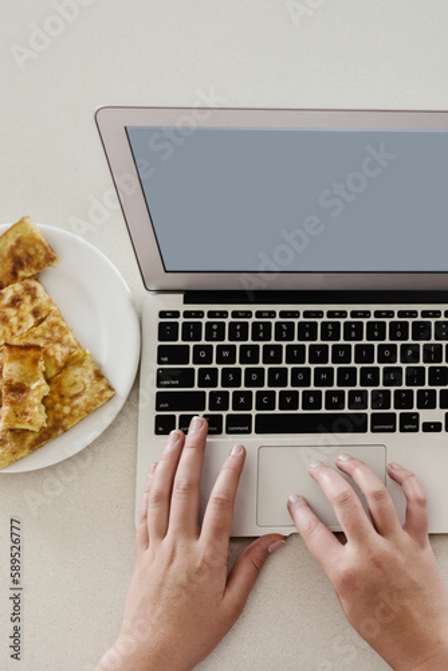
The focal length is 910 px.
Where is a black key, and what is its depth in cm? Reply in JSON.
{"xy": [311, 423], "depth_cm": 75.1}
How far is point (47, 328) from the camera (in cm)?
75.9
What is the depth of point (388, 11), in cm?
81.3
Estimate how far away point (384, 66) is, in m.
0.81
